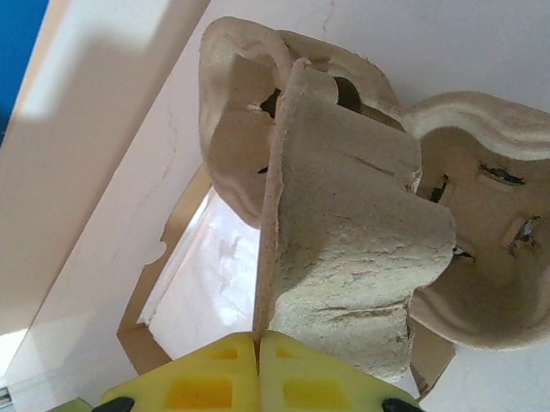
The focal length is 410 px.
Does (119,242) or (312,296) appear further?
(119,242)

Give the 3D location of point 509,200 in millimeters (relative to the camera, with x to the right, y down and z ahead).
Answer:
(115, -2, 203)

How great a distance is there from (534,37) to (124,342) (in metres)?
0.395

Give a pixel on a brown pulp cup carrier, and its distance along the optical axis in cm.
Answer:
[358,220], 10.8 cm

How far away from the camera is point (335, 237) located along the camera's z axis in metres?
0.106

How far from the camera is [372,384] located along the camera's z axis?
0.225ft

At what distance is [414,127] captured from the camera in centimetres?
18.7

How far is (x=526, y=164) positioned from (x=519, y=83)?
0.068 metres

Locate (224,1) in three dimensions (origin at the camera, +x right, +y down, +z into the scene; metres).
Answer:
(-0.045, -0.181, 0.355)

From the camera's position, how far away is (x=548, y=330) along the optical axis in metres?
0.167

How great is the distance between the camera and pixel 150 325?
1.282ft

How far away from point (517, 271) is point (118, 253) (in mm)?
410

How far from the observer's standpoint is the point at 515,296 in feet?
0.614

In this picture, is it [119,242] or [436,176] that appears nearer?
[436,176]

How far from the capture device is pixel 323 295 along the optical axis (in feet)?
0.357

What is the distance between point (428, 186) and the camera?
0.224 metres

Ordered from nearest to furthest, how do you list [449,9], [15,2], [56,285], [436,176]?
[436,176], [449,9], [15,2], [56,285]

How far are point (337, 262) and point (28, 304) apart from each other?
62.9 centimetres
